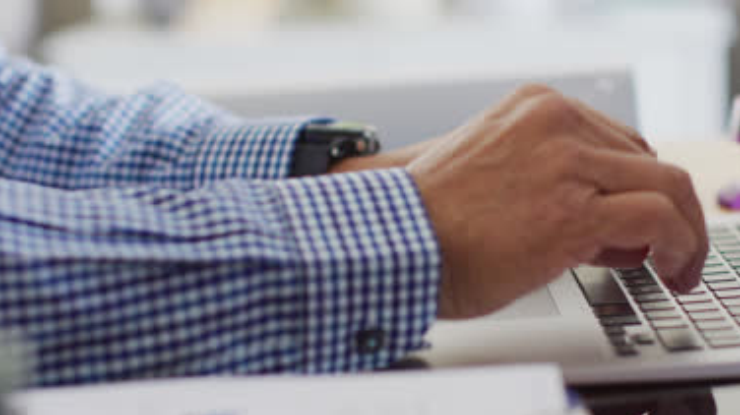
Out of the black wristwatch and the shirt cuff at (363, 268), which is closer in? The shirt cuff.
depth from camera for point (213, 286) Looks like 496 mm.
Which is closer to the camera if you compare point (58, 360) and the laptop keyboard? Point (58, 360), I think.
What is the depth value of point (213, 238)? Depth: 504 mm.
